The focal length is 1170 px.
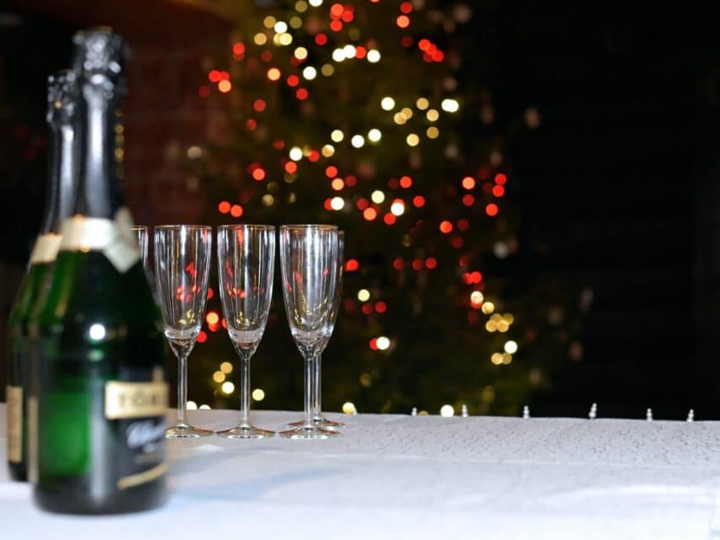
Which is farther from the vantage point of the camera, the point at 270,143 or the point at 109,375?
the point at 270,143

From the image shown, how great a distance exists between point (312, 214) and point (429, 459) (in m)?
2.25

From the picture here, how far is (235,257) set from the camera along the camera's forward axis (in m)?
1.04

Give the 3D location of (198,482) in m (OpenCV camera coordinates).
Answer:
(-0.11, 0.15, 0.80)

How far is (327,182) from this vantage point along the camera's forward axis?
10.4 feet

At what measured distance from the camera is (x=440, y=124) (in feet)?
10.8

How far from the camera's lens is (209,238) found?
104cm

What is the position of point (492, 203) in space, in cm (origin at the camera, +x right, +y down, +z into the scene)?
(38, -19, 333)

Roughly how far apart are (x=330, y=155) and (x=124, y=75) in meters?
2.60

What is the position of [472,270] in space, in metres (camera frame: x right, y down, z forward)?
(0.32, 0.00, 3.32)

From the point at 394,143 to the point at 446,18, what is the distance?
467mm

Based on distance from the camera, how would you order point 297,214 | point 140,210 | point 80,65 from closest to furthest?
point 80,65
point 297,214
point 140,210

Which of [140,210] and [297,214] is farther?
[140,210]

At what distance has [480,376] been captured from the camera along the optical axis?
320cm

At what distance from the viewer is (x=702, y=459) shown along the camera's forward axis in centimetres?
91

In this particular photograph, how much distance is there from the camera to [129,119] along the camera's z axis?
3.82m

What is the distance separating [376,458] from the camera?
934 mm

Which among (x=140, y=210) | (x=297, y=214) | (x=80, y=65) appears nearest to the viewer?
(x=80, y=65)

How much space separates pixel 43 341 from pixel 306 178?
255 cm

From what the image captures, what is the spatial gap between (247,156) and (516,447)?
2.35 meters

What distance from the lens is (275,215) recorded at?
3.16m

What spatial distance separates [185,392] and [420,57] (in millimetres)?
2468
